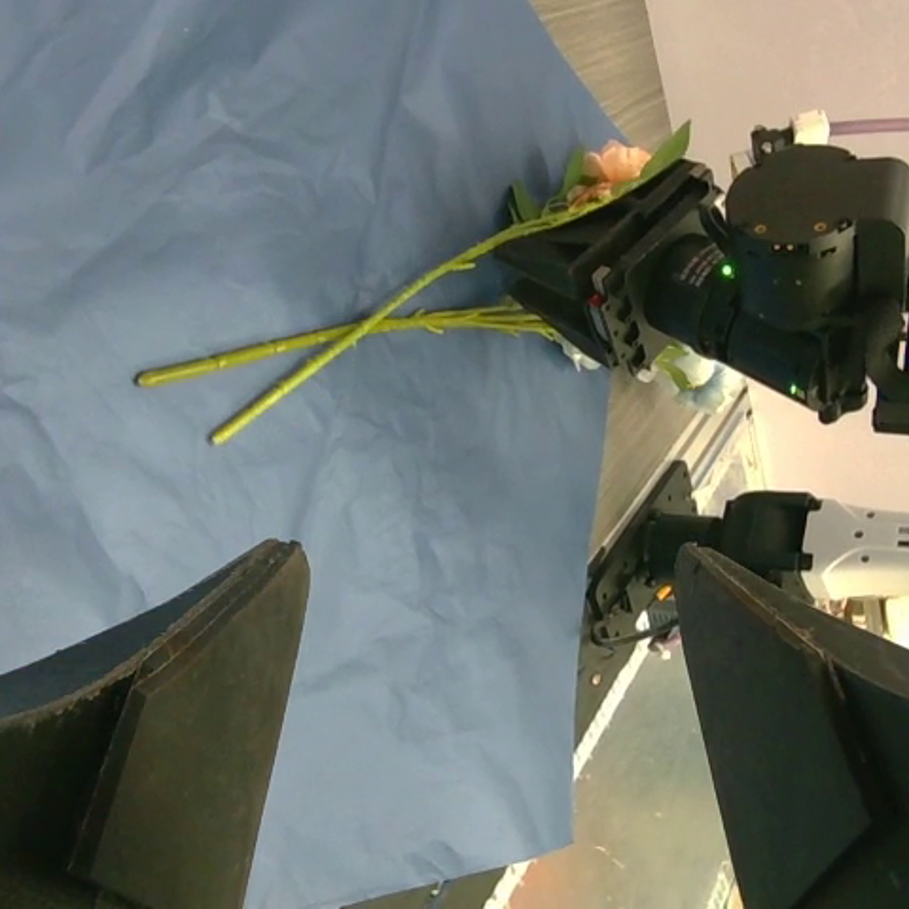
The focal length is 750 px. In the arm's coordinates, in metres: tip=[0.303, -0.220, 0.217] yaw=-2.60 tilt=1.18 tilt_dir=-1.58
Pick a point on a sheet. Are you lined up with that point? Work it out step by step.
Sheet: at (144, 184)
Where the gripper would land if lowered straight down: (59, 519)
Offset right in the picture ≈ 0.029 m
Offset up in the picture ≈ 0.134 m
Picture right, in the arm's axes = (cos(yaw), sin(yaw)) = (cos(-2.60), sin(-2.60)) = (-0.857, -0.516)
Picture up, in the arm's axes = (-sin(yaw), cos(yaw)) = (0.516, -0.857)
Move = offset right × picture right + offset up × picture up = 0.029 × (-0.857, -0.516) + 0.134 × (0.516, -0.857) = (0.044, -0.130) m
Goal = tip + move = (0.303, -0.220) + (0.044, -0.130) = (0.347, -0.350) m
Length of the move = √(0.044² + (-0.130)²) = 0.137 m
Lined up (within 0.02 m)? 0.137 ≥ 0.02, so no
